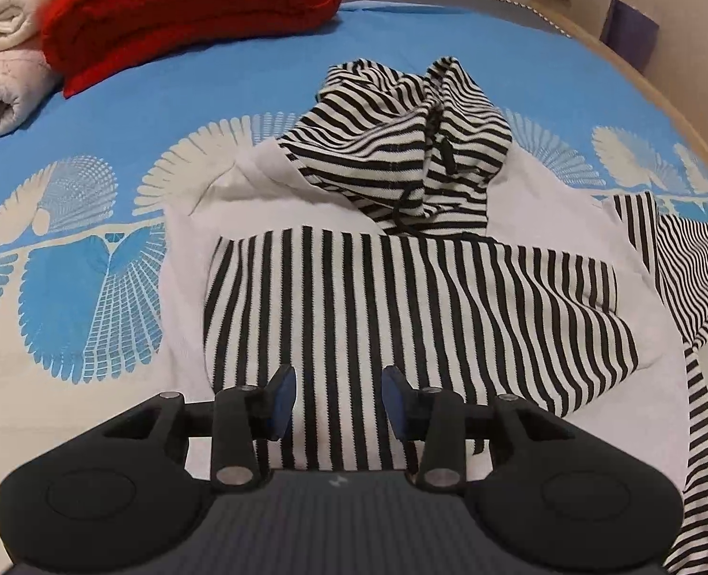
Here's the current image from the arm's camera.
Depth of the folded red blanket at pixel [185, 19] from the viewer? Answer: 43.1 cm
The white hoodie at pixel [202, 275] — depth? Answer: 25.8 cm
Say which is nearer to the lens: the blue patterned bedspread at pixel [208, 100] or pixel [447, 277]. Answer: pixel [447, 277]
Quick one: how much further out is pixel [134, 158] than pixel [217, 301]? Answer: 9.3 cm
need distance the white hoodie at pixel [202, 275] to the folded red blanket at pixel [185, 19] Answer: 52.1 cm
